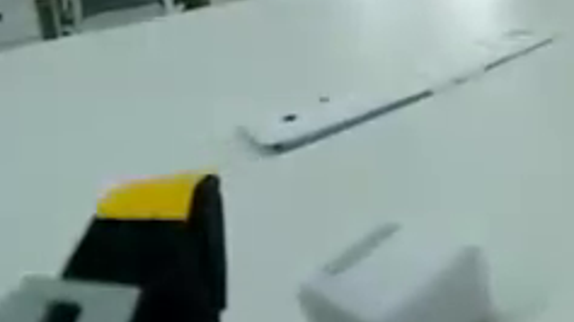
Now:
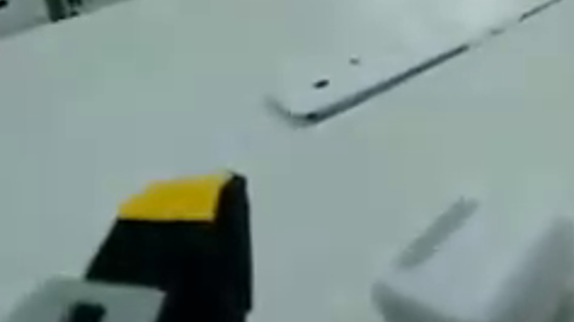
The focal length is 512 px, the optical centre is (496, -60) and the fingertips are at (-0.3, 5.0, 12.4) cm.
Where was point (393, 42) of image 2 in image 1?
[364, 83]
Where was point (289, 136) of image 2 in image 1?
[256, 163]
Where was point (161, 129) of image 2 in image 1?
[138, 147]
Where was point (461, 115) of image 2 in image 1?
[417, 154]
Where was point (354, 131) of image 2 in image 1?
[318, 164]
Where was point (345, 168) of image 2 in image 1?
[303, 194]
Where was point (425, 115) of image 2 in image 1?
[383, 152]
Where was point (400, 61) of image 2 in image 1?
[368, 102]
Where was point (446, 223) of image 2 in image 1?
[371, 240]
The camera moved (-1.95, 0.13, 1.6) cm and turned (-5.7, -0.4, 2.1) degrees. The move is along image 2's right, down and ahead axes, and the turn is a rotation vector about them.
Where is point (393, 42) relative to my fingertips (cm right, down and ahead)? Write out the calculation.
In image 1: (364, 83)
Lens distortion: too large to triangulate
Estimated depth ≈ 36.3 cm
Right of the camera ≈ -7.5 cm
Down from the camera ≈ 7.4 cm
Offset = (right, down, depth) − fingertips = (-7.5, 7.4, 36.3) − (-0.3, 5.0, 12.4) = (-7.2, 2.4, 23.9) cm
Is that point where the fingertips would close? no
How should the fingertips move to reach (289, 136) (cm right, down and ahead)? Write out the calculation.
In image 1: (256, 163)
Lens distortion: too large to triangulate
Estimated depth ≈ 24.6 cm
Right of the camera ≈ -11.2 cm
Down from the camera ≈ 10.6 cm
Offset = (right, down, depth) − fingertips = (-11.2, 10.6, 24.6) − (-0.3, 5.0, 12.4) = (-10.9, 5.6, 12.2) cm
Is that point where the fingertips would close? no
